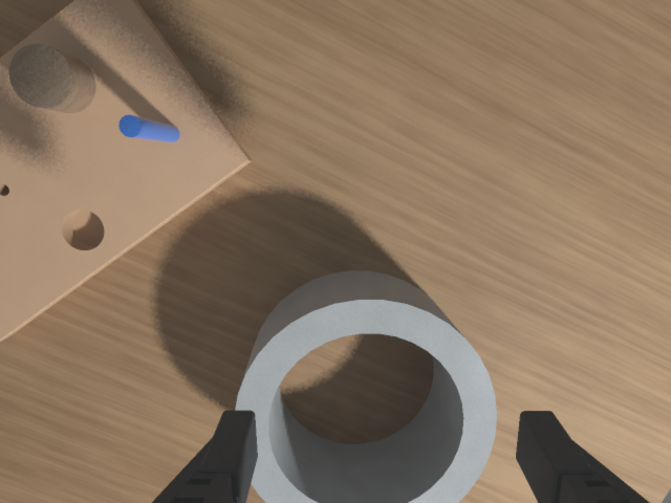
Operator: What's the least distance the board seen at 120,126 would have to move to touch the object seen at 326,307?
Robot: 5.9 cm
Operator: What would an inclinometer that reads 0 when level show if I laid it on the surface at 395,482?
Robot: 90°
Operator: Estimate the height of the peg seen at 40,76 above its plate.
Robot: 1.9 cm
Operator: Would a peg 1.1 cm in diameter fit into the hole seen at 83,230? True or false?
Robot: True
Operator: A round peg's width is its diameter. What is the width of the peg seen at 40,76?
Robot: 2.2 cm
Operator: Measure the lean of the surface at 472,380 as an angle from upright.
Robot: 90°
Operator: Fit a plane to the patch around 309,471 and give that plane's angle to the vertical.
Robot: 0°
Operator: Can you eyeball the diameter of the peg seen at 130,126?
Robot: 0.7 cm
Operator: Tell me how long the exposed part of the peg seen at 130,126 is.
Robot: 4.5 cm
